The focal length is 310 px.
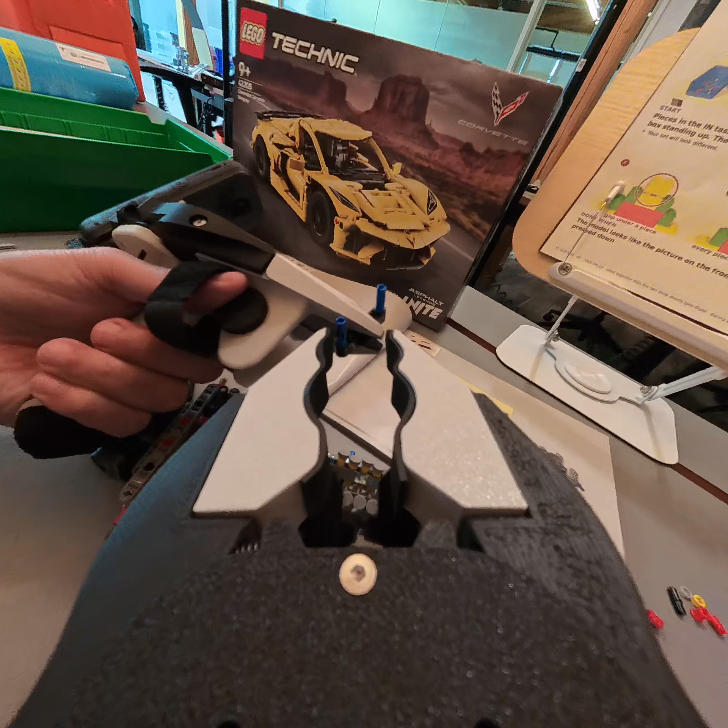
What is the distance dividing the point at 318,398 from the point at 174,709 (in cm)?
7.3

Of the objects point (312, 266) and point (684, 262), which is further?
point (312, 266)

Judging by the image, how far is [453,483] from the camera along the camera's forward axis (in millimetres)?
68

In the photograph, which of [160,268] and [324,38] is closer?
[160,268]

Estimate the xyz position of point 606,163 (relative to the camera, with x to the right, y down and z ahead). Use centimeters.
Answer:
(24.4, -20.1, 30.8)

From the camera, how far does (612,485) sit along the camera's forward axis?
28.7 centimetres

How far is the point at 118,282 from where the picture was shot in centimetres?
14.4

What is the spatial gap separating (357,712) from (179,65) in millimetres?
4478

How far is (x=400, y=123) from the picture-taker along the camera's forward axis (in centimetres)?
33.1

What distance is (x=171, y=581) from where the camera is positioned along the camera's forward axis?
52 mm

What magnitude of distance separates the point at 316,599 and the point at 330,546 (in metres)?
0.156

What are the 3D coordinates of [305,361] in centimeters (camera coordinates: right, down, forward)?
(-2.1, -0.1, 10.9)

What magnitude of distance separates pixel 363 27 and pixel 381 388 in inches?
211.70

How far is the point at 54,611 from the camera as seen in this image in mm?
140

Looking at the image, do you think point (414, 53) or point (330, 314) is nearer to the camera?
point (330, 314)

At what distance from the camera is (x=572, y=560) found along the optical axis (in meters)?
0.055

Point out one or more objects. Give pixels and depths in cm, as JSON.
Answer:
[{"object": "cardboard box", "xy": [394, 157], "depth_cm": 34.9}, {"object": "green bin", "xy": [79, 169], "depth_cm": 34.3}]

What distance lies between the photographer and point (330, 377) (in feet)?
0.926
